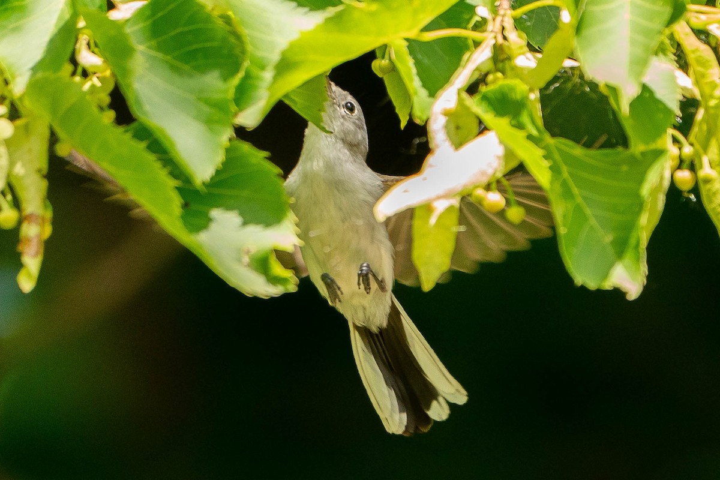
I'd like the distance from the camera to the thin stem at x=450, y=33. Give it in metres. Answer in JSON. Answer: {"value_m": 0.357}
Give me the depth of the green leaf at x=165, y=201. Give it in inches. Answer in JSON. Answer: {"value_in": 12.9}
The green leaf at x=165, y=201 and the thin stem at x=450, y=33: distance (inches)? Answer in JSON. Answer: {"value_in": 4.0}
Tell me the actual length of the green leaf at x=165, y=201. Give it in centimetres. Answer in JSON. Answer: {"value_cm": 9.4}
